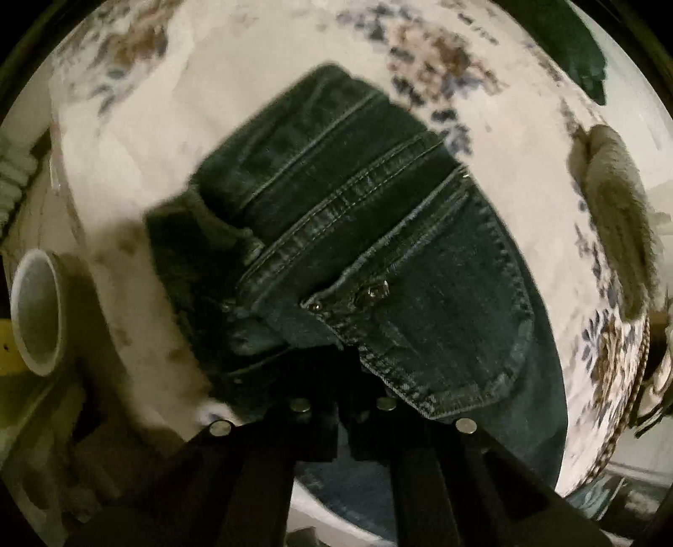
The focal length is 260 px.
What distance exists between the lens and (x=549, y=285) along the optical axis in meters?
0.25

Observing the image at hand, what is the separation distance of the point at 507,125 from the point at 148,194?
0.42 metres

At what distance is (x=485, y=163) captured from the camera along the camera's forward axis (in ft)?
0.76

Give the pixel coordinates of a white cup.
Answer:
(38, 312)

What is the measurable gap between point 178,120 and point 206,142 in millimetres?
44

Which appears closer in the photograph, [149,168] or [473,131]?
[149,168]

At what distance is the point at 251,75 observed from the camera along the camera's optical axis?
0.17 metres

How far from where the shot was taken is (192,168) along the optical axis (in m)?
0.16

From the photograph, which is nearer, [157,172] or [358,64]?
[157,172]

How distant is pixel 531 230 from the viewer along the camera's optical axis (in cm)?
24.3

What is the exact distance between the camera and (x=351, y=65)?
0.647 ft

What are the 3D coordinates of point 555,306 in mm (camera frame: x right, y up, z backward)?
(277, -31, -250)

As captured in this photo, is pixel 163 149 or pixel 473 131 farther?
pixel 473 131

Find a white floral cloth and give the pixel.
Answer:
(177, 110)

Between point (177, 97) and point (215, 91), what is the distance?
3.9cm

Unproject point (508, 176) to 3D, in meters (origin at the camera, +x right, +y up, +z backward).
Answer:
(0.196, 0.127, -0.240)

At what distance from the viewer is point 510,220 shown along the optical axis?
23.4 centimetres

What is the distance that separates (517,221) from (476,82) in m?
0.22

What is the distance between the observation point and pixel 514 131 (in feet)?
0.84

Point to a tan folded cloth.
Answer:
[618,219]
